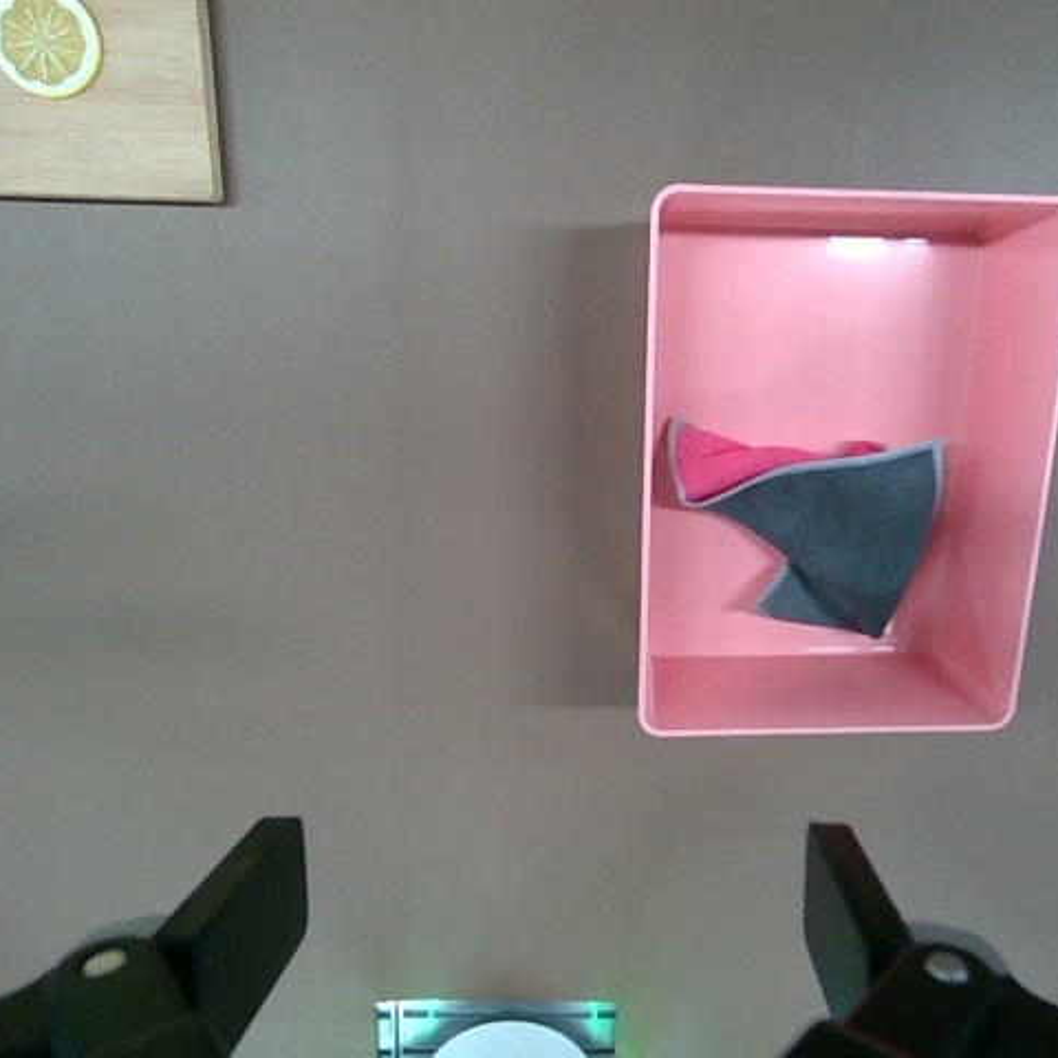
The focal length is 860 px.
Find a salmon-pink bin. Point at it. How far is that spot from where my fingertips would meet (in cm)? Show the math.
Where the fingertips would meet: at (564, 843), depth ≈ 16.4 cm
Salmon-pink bin: at (823, 318), depth ≈ 56.3 cm
Forward = object depth − fingertip depth = 56.3 − 16.4 = 39.9 cm
Right of the fingertips ≈ 14.5 cm
Down from the fingertips ≈ -20.1 cm
Distance = √(forward² + right² + down²) = √(39.9² + 14.5² + (-20.1)²) = 47.0 cm
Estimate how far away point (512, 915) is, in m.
0.670
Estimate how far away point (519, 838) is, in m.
0.651
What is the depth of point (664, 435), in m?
0.578
